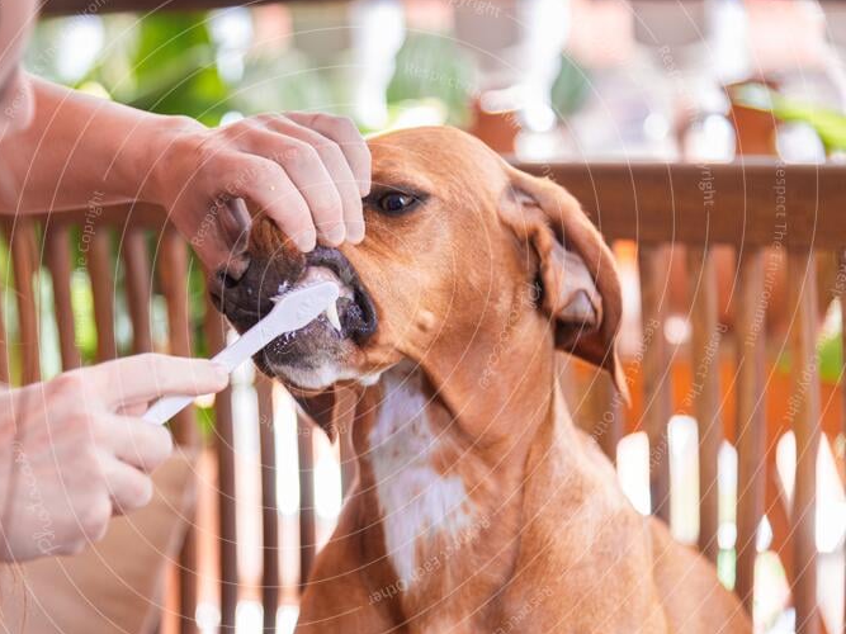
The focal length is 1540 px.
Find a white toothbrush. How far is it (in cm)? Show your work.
Pixel: (259, 337)
Edges: (145, 419), (338, 284)
Apparent size = sqrt((338 - 145)^2 + (419 - 284)^2) = 236 px
Physical size ≈ 12.1 cm
Distance = focal length * physical size / apparent size = 1540 * 12.1 / 236 = 79.0 cm
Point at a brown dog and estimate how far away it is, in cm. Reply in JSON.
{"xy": [472, 417], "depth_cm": 82.8}
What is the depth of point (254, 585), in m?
0.878
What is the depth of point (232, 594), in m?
0.891
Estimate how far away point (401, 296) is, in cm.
79.6
